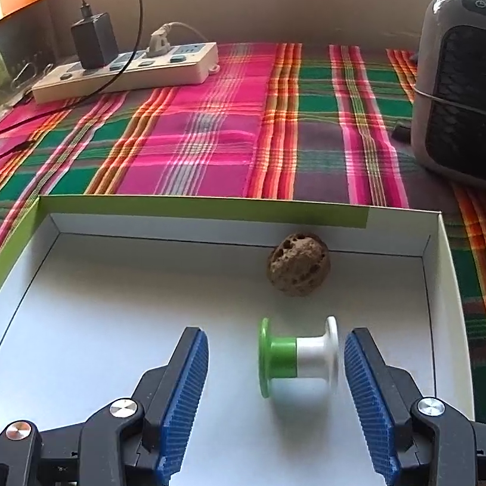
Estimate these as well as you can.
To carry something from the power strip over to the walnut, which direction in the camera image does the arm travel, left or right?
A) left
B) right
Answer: B
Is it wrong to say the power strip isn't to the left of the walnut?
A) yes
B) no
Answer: A
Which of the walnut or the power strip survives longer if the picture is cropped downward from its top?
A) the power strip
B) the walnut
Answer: B
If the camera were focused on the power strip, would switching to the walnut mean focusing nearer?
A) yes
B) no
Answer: A
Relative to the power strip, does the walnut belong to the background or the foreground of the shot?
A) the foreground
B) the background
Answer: A
